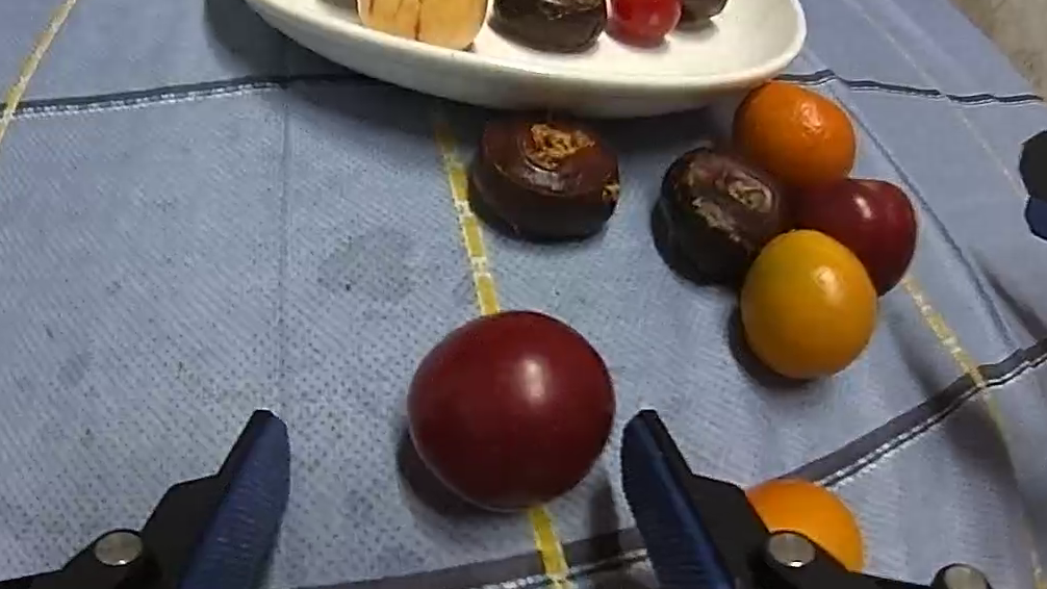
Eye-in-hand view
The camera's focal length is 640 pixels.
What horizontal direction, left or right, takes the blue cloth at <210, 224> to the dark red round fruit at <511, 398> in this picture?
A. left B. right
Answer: B
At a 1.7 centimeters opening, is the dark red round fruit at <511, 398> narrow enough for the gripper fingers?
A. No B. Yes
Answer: A
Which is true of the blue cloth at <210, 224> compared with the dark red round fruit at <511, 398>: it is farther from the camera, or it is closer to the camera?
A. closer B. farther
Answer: B
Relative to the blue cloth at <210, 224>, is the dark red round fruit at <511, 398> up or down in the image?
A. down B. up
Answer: A
